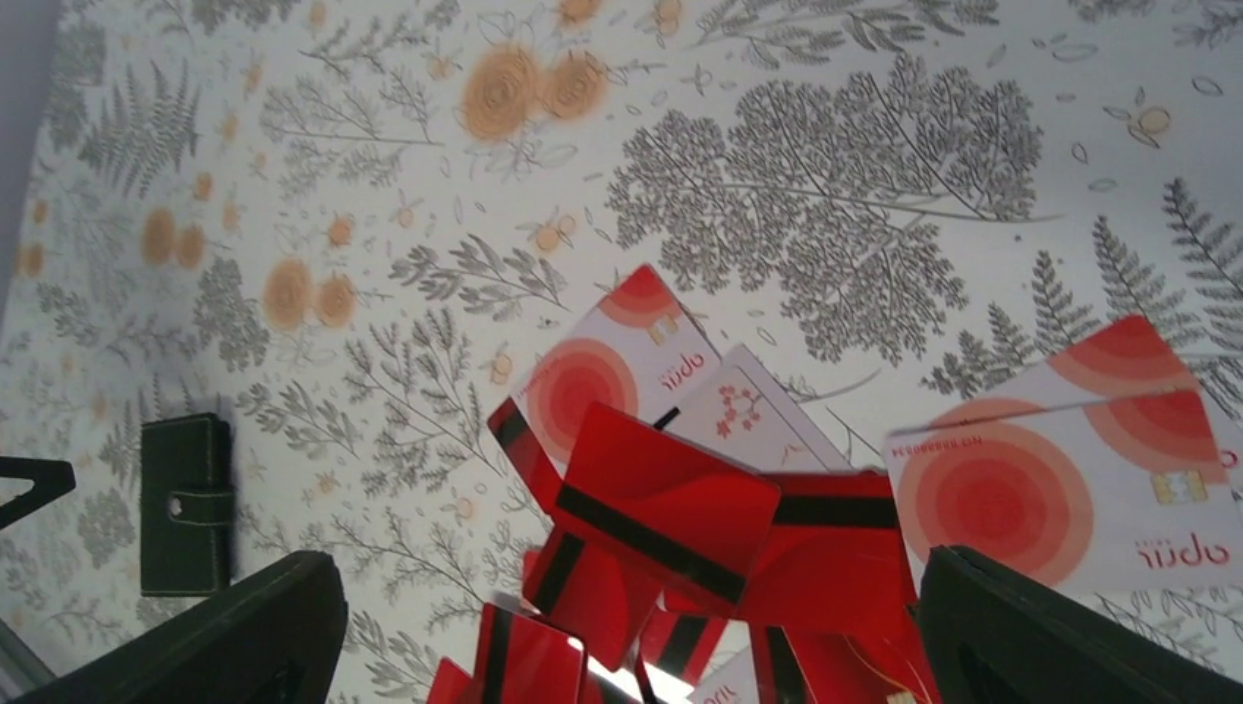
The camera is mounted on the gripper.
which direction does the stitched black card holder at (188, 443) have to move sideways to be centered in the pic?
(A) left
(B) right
(B)
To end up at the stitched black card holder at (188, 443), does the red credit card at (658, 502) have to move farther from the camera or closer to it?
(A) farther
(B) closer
(A)
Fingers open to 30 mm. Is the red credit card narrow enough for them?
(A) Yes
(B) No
(B)
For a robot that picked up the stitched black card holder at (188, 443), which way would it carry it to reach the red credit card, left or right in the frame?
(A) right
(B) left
(A)
